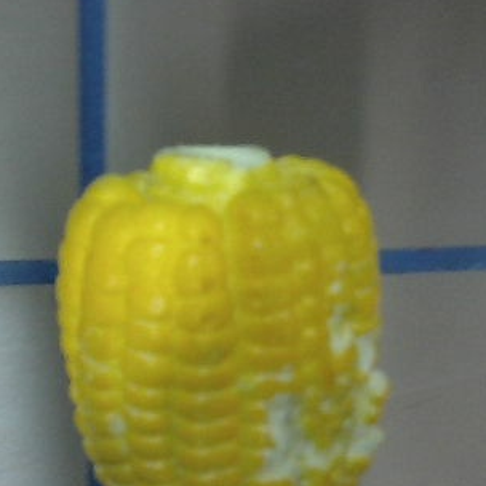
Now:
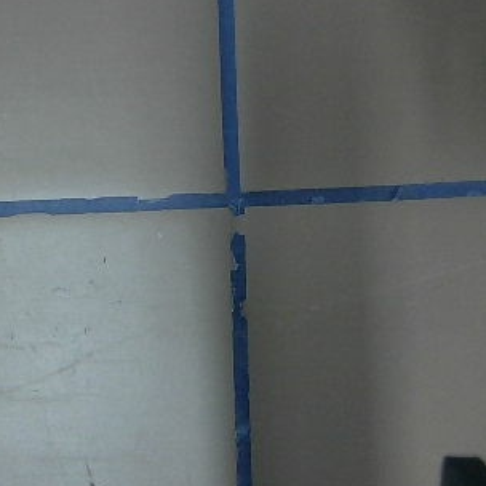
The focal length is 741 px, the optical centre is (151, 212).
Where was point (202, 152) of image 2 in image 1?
[40, 193]
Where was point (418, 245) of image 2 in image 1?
[387, 343]
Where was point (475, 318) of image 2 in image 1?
[466, 450]
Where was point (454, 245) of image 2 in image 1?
[444, 344]
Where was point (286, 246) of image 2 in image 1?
hidden
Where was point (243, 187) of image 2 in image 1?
hidden
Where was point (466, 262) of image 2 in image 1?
[459, 370]
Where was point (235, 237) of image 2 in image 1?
hidden
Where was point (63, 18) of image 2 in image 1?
out of view
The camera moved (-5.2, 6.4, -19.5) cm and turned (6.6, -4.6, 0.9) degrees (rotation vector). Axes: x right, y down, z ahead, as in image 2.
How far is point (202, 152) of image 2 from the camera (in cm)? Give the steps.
Same point in image 1: (40, 193)
Lens distortion: small
With the camera's turn undone = (40, 193) rotated by (-6.6, 4.6, -0.9) degrees = (100, 280)
Parallax in y = 280 - 152 = 128 px
Pixels from centre = 280 - 212 = 68 px
Depth = (focal length × move down - pixels from centre × move ahead) / parallax = (741 × 6.4 - 68 × (-19.5)) / 128 = (4742.4 - (-1326)) / 128 = 6068.4 / 128 = 47.4 cm
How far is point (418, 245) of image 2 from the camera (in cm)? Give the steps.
Same point in image 1: (387, 343)
Lens distortion: small
With the camera's turn undone = (387, 343) rotated by (-6.6, 4.6, -0.9) degrees = (465, 434)
Parallax in y = 434 - 245 = 189 px
Pixels from centre = 434 - 212 = 222 px
Depth = (focal length × move down - pixels from centre × move ahead) / parallax = (741 × 6.4 - 222 × (-19.5)) / 189 = (4742.4 - (-4329)) / 189 = 9071.4 / 189 = 48.0 cm
